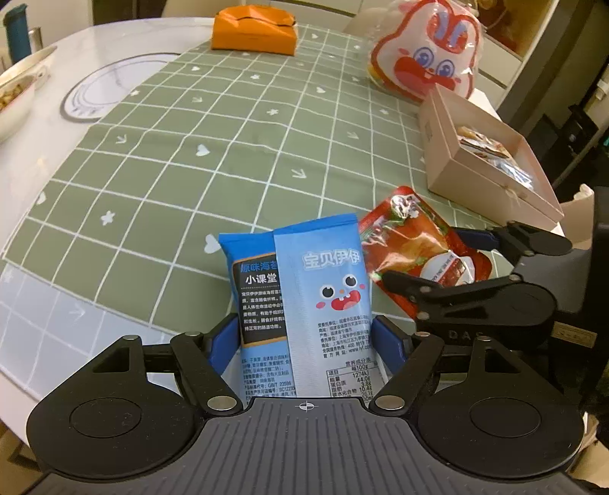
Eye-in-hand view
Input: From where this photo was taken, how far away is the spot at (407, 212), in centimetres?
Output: Approx. 23.8 cm
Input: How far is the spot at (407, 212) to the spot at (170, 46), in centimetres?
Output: Approx. 54.1 cm
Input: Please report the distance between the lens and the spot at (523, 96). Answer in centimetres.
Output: Approx. 199.4 cm
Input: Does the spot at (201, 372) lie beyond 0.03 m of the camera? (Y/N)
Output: Y
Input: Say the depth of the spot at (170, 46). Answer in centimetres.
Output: Approx. 40.6 cm
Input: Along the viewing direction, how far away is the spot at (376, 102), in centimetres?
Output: Approx. 39.2 cm
